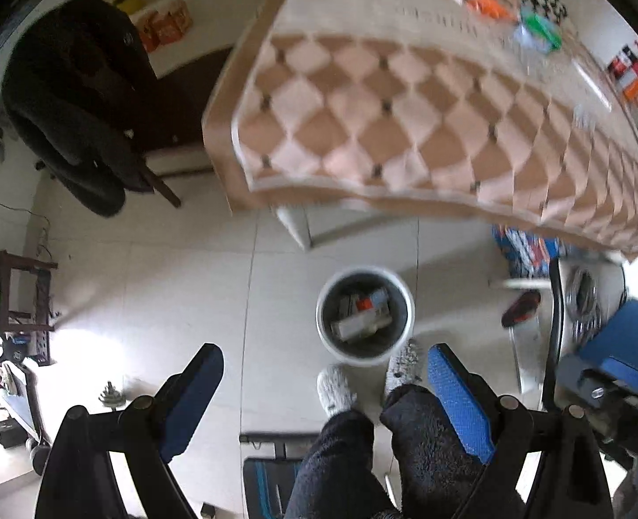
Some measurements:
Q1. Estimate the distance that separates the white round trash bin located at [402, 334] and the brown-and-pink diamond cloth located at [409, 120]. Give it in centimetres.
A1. 53.6

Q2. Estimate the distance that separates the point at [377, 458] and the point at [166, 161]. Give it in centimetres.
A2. 151.4

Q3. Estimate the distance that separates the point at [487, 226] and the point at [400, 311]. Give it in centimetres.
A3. 59.1

